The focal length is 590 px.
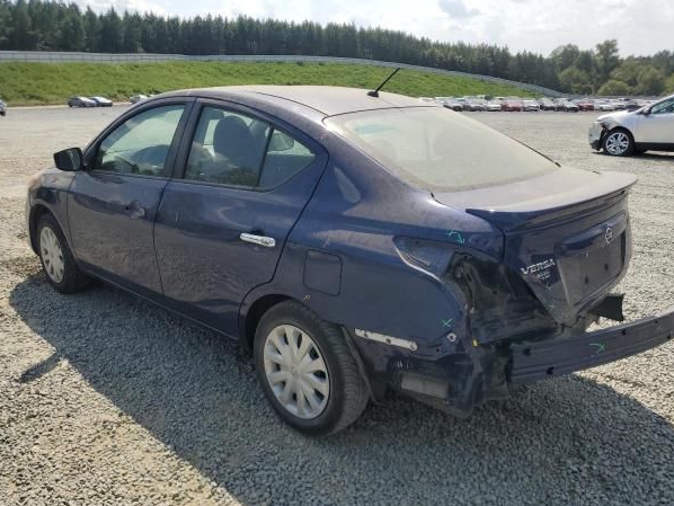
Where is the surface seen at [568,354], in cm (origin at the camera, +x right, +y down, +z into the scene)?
(100, 44, 255)

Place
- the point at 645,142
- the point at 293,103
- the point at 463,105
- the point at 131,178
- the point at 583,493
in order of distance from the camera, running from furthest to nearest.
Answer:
1. the point at 463,105
2. the point at 645,142
3. the point at 131,178
4. the point at 293,103
5. the point at 583,493

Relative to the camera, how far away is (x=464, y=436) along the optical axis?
3038 millimetres

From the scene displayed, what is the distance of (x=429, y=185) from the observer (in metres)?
2.73

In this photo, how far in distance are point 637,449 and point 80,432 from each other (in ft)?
9.21

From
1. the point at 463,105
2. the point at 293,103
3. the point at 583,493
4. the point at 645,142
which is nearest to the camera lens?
the point at 583,493

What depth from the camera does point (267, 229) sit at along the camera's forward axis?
9.83 ft

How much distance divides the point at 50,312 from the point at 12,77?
256 ft

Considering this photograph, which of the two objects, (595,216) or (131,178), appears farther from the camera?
(131,178)

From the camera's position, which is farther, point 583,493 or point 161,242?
point 161,242

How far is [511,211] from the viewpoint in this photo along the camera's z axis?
2423 millimetres

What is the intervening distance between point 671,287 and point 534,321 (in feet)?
10.2

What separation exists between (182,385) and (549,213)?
231 cm

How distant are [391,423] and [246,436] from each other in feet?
2.50

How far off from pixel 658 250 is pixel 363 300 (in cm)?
473

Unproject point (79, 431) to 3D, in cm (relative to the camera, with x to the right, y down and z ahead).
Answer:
(-134, 93, 311)

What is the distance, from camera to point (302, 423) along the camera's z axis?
9.82 ft

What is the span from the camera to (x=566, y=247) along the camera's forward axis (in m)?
2.61

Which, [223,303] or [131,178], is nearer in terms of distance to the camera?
[223,303]

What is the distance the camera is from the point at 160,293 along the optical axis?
3.83 meters

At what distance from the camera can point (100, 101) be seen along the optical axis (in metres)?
58.1

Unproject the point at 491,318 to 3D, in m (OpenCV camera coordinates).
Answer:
(0.64, 0.27, 2.44)

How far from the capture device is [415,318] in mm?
2451
